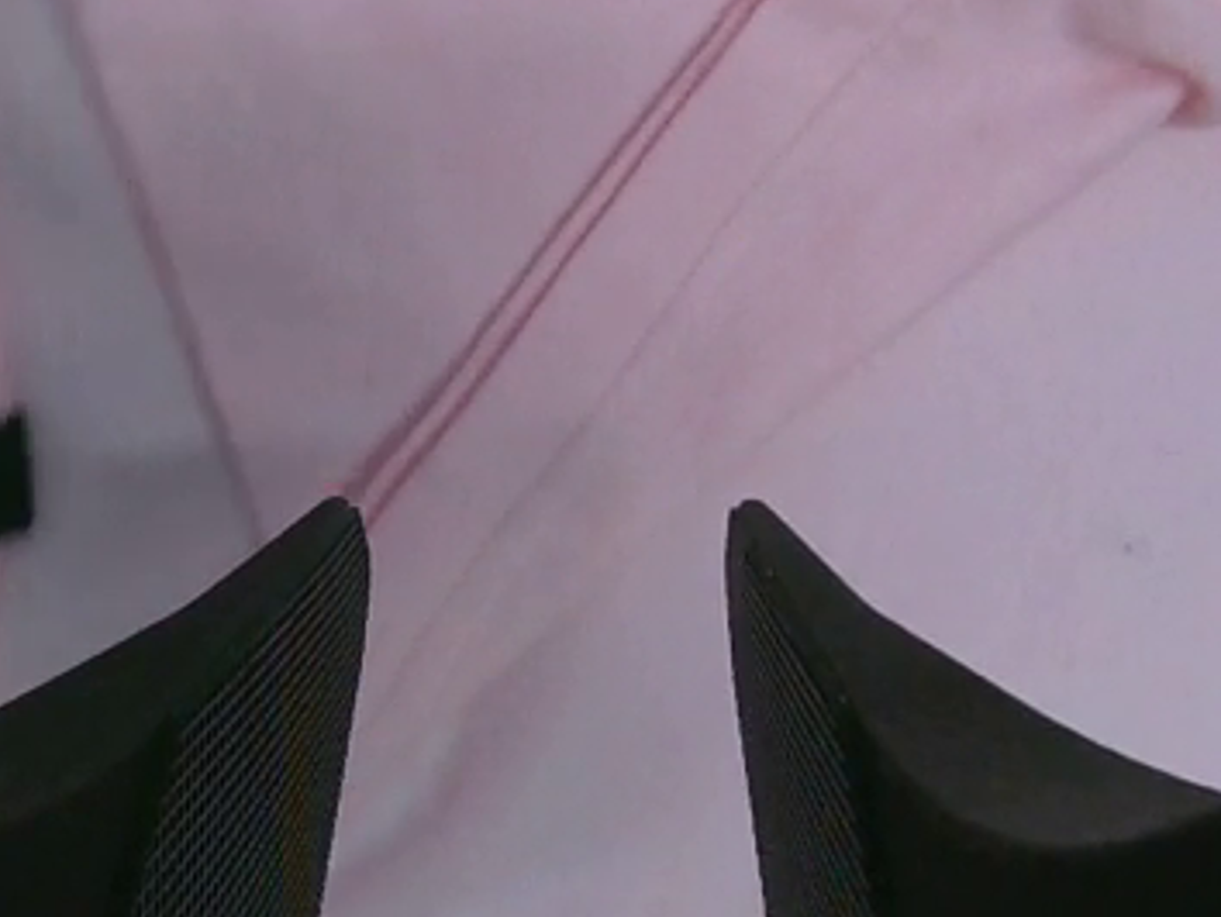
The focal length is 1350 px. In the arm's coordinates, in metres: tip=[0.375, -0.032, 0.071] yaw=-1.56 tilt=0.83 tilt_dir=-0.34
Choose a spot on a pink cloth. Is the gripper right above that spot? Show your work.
Pink cloth: pixel (553, 43)
Where the gripper would land: (427, 430)
Gap right in the image ≈ 0.021 m
Gap up in the image ≈ 0.057 m
Image right, in the arm's axes = (cos(yaw), sin(yaw)) = (cos(-1.56), sin(-1.56)) = (0.011, -1.000)
Image up, in the arm's axes = (-sin(yaw), cos(yaw)) = (1.000, 0.011)
Move = gap right × image right + gap up × image up = 0.021 × (0.011, -1.000) + 0.057 × (1.000, 0.011) = (0.057, -0.020) m
Goal = tip + move = (0.375, -0.032) + (0.057, -0.020) = (0.432, -0.052) m
Length of the move = √(0.057² + (-0.020)²) = 0.060 m
Lined up (within 0.02 m)? 0.060 ≥ 0.02, so no
